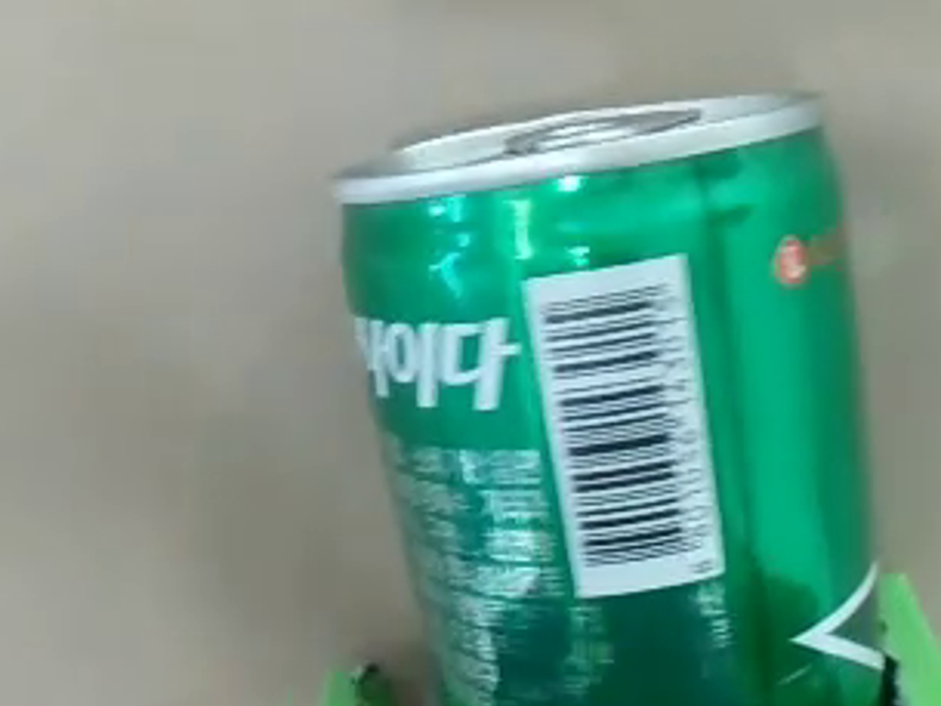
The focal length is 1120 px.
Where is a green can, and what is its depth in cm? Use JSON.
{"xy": [606, 303], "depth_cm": 9.2}
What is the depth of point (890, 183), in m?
0.139
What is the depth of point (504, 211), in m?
0.091
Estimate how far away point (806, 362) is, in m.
0.099
